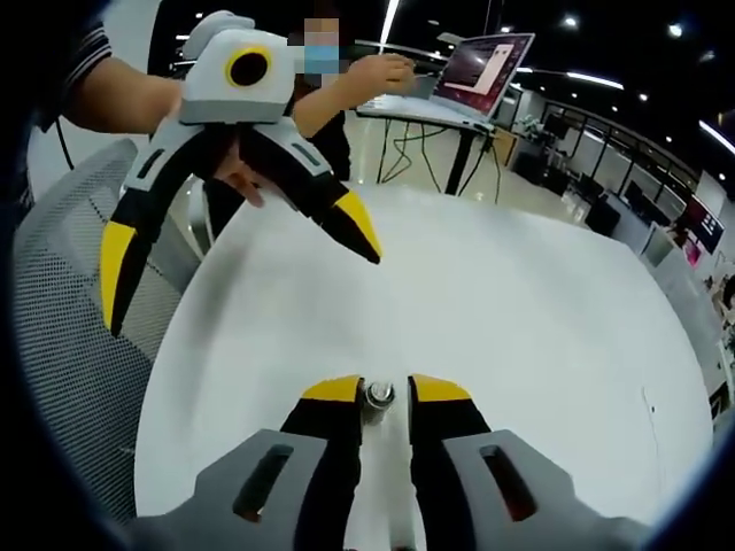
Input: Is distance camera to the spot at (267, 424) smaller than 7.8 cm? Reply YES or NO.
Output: NO
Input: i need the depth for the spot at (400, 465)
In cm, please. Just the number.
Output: 12.2
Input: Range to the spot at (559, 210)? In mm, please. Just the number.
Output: 3230
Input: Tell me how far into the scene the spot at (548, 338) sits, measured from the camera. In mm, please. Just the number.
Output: 217
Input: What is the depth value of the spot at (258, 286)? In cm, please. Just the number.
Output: 21.9
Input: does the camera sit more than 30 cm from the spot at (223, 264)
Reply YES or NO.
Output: NO
